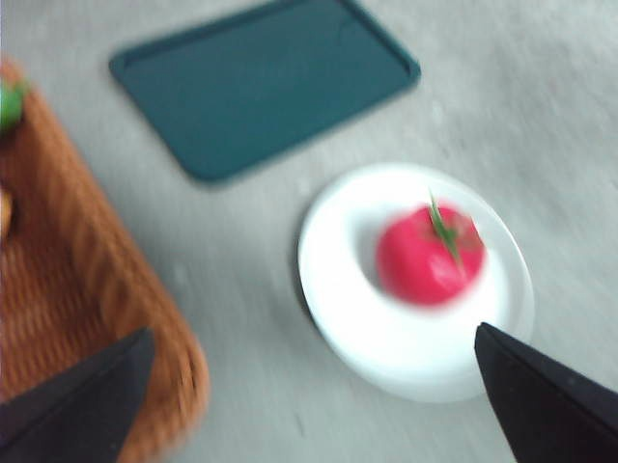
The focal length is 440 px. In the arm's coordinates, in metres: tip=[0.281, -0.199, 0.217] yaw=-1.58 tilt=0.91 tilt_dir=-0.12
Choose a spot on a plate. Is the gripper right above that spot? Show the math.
Plate: pixel (408, 349)
Where the gripper would land: (277, 431)
Gap right in the picture ≈ 0.095 m
Gap up in the picture ≈ 0.056 m
Picture right, in the arm's axes = (cos(yaw), sin(yaw)) = (cos(-1.58), sin(-1.58)) = (-0.009, -1.000)
Picture up, in the arm's axes = (-sin(yaw), cos(yaw)) = (1.000, -0.009)
Move = gap right × picture right + gap up × picture up = 0.095 × (-0.009, -1.000) + 0.056 × (1.000, -0.009) = (0.055, -0.096) m
New position = tip + move = (0.281, -0.199) + (0.055, -0.096) = (0.336, -0.295) m
Distance to move = √(0.055² + (-0.096)²) = 0.111 m
Lined up (within 0.02 m)? 0.111 ≥ 0.02, so no
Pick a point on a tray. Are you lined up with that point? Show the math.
Tray: pixel (78, 284)
Where the gripper would land: (277, 431)
Gap right in the picture ≈ -0.137 m
Gap up in the picture ≈ 0.086 m
Picture right, in the arm's axes = (cos(yaw), sin(yaw)) = (cos(-1.58), sin(-1.58)) = (-0.009, -1.000)
Picture up, in the arm's axes = (-sin(yaw), cos(yaw)) = (1.000, -0.009)
Move = gap right × picture right + gap up × picture up = -0.137 × (-0.009, -1.000) + 0.086 × (1.000, -0.009) = (0.087, 0.136) m
New position = tip + move = (0.281, -0.199) + (0.087, 0.136) = (0.368, -0.063) m
Distance to move = √(0.087² + 0.136²) = 0.161 m
Lined up (within 0.02 m)? 0.161 ≥ 0.02, so no
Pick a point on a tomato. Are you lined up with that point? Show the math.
Tomato: pixel (430, 253)
Where the gripper would land: (277, 431)
Gap right in the picture ≈ 0.093 m
Gap up in the picture ≈ 0.101 m
Picture right, in the arm's axes = (cos(yaw), sin(yaw)) = (cos(-1.58), sin(-1.58)) = (-0.009, -1.000)
Picture up, in the arm's axes = (-sin(yaw), cos(yaw)) = (1.000, -0.009)
Move = gap right × picture right + gap up × picture up = 0.093 × (-0.009, -1.000) + 0.101 × (1.000, -0.009) = (0.100, -0.094) m
New position = tip + move = (0.281, -0.199) + (0.100, -0.094) = (0.381, -0.293) m
Distance to move = √(0.100² + (-0.094)²) = 0.137 m
Lined up (within 0.02 m)? 0.137 ≥ 0.02, so no
